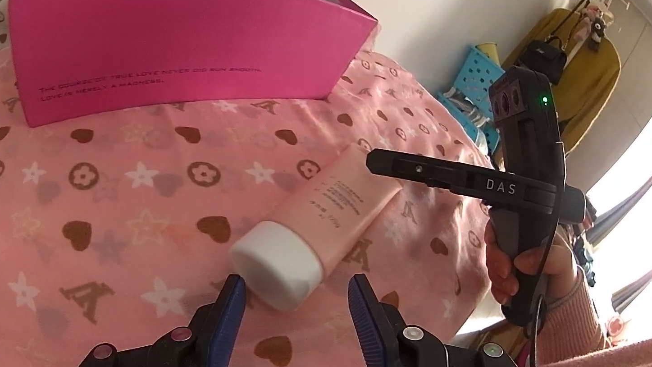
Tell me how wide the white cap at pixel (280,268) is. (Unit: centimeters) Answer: 4.0 cm
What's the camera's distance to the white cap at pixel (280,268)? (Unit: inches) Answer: 4.6 in
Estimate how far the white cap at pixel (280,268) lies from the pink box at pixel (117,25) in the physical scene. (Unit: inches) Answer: 6.7 in
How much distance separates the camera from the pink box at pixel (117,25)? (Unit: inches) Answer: 4.5 in
